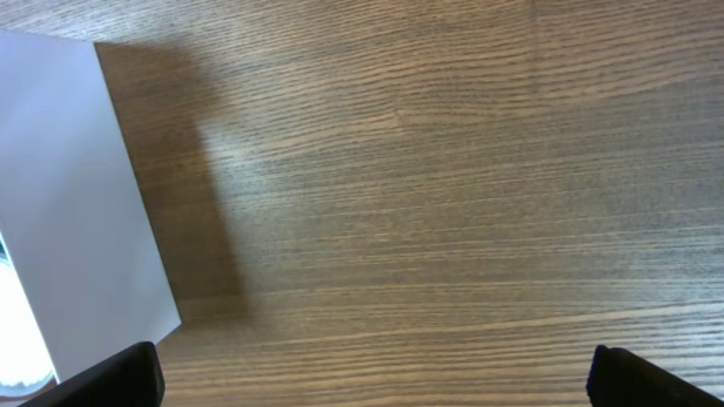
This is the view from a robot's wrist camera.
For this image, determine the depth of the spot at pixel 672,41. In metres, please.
0.208

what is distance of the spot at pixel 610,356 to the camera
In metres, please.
0.086

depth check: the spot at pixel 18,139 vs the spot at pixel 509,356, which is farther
spot at pixel 509,356

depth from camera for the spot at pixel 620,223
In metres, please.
0.233

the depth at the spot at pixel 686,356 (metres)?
0.242

